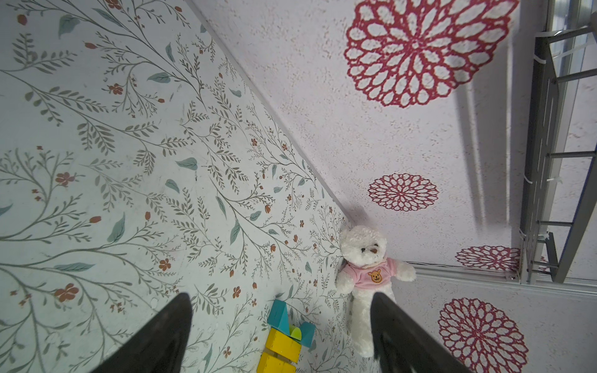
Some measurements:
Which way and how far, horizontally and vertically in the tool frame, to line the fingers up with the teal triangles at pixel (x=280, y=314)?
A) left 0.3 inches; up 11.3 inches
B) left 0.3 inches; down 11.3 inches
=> B) left 0.3 inches; down 11.3 inches
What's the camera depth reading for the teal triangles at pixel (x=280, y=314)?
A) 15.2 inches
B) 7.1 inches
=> A) 15.2 inches
